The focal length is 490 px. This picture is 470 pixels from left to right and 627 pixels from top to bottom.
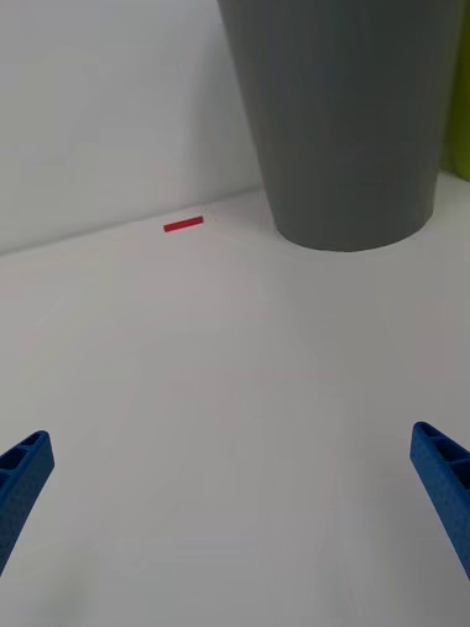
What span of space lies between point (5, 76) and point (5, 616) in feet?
1.53

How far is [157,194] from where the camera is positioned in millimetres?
586

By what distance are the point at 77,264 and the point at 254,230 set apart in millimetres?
195

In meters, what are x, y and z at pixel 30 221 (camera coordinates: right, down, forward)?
(-0.243, -0.109, 0.573)

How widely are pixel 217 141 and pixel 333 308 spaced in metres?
0.28

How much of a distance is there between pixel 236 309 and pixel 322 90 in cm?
18.1

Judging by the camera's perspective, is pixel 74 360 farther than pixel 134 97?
No

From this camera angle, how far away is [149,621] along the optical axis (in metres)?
0.22

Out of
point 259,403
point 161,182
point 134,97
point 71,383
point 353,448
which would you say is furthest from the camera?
point 161,182

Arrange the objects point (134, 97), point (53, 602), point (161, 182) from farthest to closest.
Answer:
point (161, 182)
point (134, 97)
point (53, 602)

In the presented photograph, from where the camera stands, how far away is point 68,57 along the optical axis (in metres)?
0.48

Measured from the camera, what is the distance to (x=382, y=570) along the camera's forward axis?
0.23 m

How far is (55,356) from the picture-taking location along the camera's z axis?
1.298 ft

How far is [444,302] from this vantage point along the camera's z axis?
1.216 ft

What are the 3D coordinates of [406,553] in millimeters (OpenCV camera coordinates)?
(81, 114, 231)

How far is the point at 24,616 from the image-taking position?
0.23 metres

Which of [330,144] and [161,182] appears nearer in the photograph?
[330,144]

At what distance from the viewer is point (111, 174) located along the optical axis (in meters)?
0.56

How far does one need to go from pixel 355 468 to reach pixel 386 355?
0.10 m

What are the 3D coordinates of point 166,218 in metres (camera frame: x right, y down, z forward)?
(-0.084, -0.117, 0.592)

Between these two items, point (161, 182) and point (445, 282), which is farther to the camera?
point (161, 182)

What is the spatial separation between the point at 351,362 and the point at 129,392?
6.19 inches

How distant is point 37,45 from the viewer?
1.528 ft
